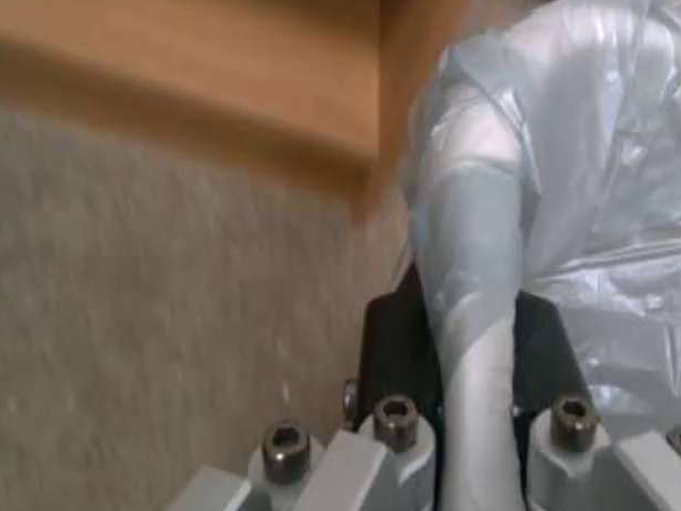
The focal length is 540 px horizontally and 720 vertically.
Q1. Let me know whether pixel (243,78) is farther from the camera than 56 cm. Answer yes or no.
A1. No.

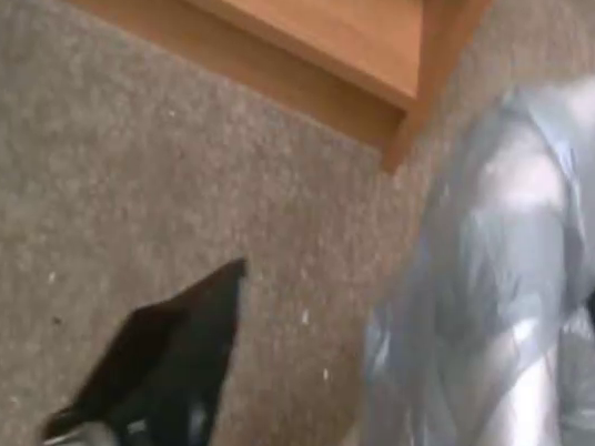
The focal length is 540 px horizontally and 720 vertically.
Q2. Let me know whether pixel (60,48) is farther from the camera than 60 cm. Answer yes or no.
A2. No.

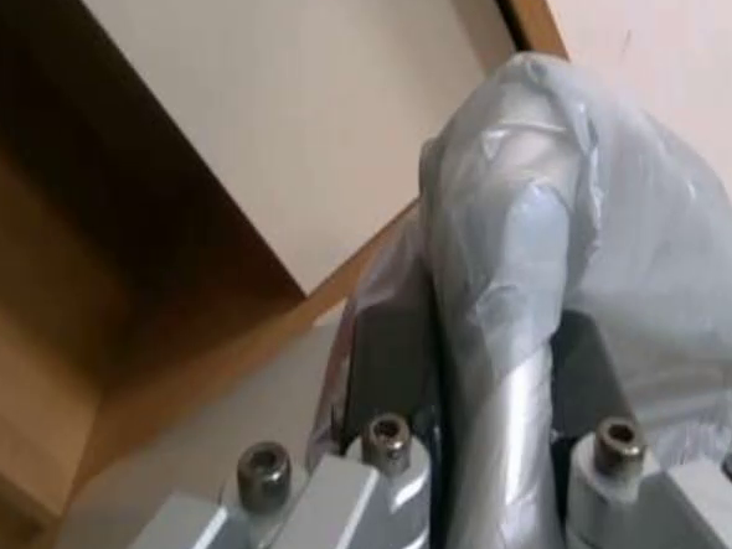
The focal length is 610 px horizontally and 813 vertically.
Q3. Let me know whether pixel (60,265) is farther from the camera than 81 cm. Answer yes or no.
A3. No.

